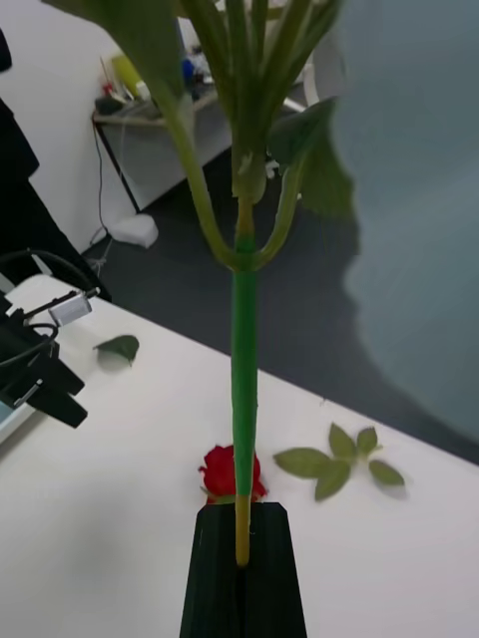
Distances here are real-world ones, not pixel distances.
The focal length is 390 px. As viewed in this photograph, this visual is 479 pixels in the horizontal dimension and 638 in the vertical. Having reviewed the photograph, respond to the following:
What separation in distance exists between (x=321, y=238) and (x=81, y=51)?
1622mm

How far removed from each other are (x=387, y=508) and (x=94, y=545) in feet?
1.246

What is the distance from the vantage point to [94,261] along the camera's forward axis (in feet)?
8.042

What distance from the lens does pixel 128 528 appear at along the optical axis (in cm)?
52.2

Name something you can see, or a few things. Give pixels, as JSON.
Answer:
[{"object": "flower stem", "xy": [243, 368]}]

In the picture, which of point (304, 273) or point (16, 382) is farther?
point (304, 273)

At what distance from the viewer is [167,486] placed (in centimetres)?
55.0

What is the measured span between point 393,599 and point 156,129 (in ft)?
9.173

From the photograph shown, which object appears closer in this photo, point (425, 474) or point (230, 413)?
point (425, 474)

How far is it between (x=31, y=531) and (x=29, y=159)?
3.476ft

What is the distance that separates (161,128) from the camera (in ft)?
8.630

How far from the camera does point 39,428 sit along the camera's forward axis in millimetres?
689

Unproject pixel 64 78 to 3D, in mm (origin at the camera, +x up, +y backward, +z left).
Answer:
(1283, -2051, 899)

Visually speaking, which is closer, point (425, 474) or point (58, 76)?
point (425, 474)

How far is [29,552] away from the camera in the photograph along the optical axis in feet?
1.750

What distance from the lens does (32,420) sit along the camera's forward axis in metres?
0.705

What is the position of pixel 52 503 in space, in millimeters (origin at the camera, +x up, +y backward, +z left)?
(-273, -577, 270)

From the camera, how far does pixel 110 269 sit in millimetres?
2357
